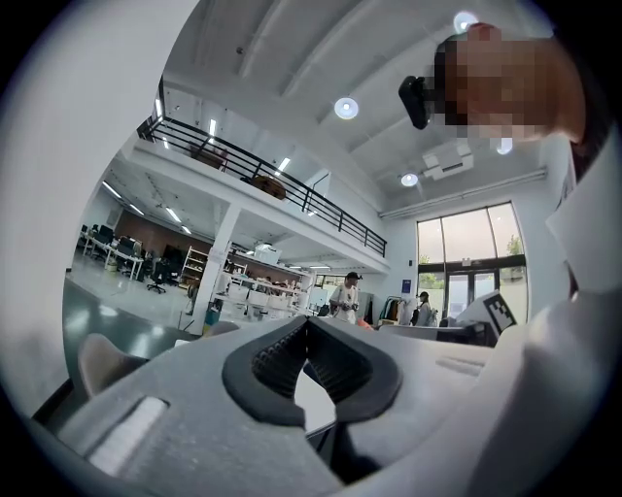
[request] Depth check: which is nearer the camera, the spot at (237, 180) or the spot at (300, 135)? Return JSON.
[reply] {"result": "spot at (237, 180)"}
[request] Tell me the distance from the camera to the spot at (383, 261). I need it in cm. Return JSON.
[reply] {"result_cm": 491}
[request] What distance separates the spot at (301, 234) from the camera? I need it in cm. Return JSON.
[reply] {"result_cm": 325}
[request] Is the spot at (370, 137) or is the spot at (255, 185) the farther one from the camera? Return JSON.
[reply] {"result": "spot at (370, 137)"}
